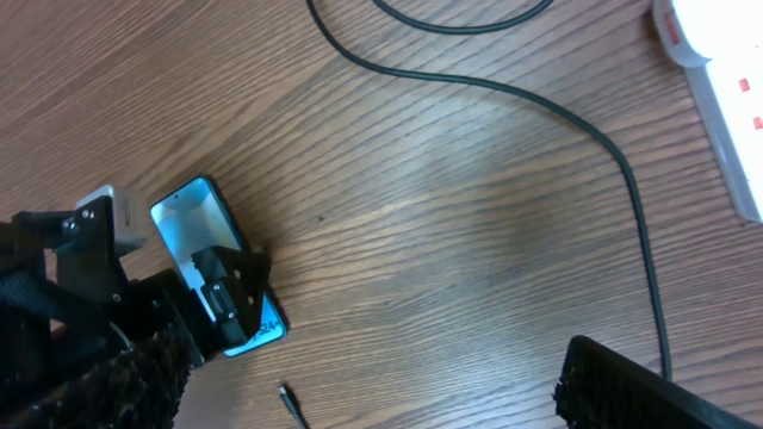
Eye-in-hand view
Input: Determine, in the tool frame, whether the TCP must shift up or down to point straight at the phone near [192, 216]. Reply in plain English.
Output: In the end effector's frame, the vertical direction toward the phone near [192, 216] is down.
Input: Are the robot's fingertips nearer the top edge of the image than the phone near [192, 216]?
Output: No.
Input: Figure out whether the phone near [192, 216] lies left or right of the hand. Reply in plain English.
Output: Compared with the jaws, the phone near [192, 216] is off to the left.
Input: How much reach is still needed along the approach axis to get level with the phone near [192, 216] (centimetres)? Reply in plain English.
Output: Only counting the approach direction, the phone near [192, 216] is forward of the fingertip plane by 23 centimetres.
